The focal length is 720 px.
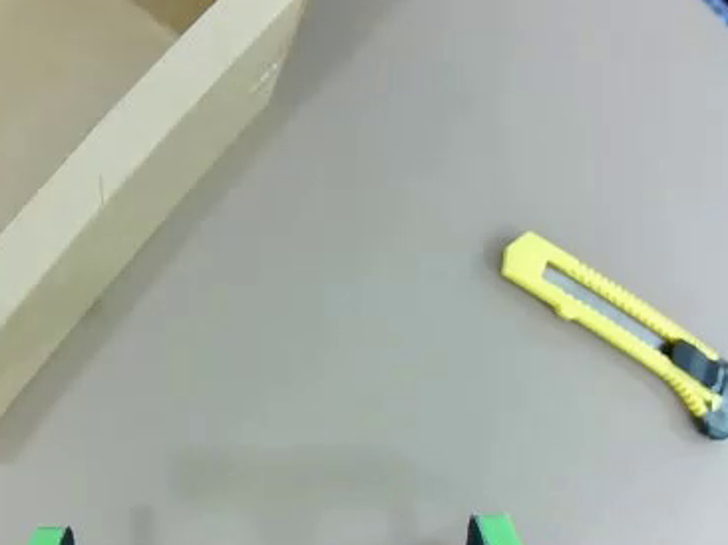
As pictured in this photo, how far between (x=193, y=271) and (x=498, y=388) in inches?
5.13

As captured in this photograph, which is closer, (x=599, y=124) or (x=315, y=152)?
(x=315, y=152)

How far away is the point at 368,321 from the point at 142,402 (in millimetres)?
92

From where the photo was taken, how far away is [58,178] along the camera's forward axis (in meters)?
0.174

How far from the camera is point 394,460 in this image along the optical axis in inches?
10.66

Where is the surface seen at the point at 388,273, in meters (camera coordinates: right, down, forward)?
(0.010, 0.000, 0.287)

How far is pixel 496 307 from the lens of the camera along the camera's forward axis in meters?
0.297

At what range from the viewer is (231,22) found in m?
0.199

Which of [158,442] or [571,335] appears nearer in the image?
[158,442]

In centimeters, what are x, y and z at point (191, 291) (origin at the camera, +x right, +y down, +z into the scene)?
(-6.4, 0.7, 26.3)

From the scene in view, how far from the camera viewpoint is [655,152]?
34.3 centimetres

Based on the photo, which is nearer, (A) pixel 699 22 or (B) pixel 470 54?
(B) pixel 470 54

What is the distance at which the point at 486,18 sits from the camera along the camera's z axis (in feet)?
1.088

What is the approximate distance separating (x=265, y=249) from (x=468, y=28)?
0.148 m

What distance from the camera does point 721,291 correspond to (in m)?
0.338

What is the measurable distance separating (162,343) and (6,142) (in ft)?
0.335

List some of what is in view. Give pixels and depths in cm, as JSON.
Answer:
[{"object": "yellow utility knife", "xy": [625, 335], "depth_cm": 30.4}]

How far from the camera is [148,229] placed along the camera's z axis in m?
0.251
